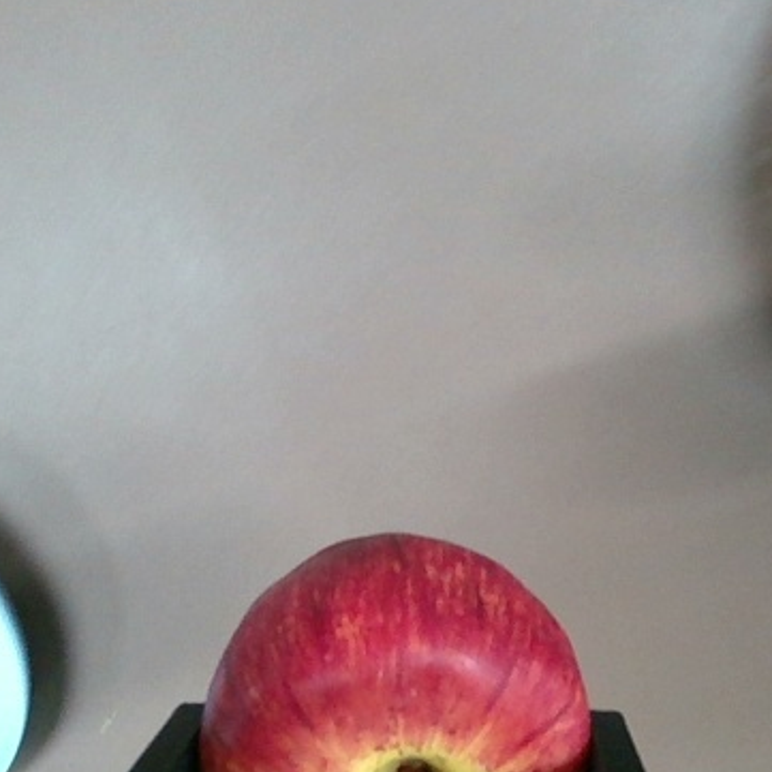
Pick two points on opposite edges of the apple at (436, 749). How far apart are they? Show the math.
Real size ≈ 6.3 cm
Edge pixels: (202, 749), (587, 749)
Apparent size = 587 - 202 = 385 px
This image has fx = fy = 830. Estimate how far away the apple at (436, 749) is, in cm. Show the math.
Distance from the camera = focal length * real size / apparent size = 830 * 6.3 / 385 = 13.6 cm
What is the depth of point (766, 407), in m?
0.38
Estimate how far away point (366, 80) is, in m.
0.34
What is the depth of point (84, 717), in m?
0.42
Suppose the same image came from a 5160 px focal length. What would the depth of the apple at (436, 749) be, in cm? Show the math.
Distance from the camera = focal length * real size / apparent size = 5160 * 6.3 / 385 = 84.4 cm
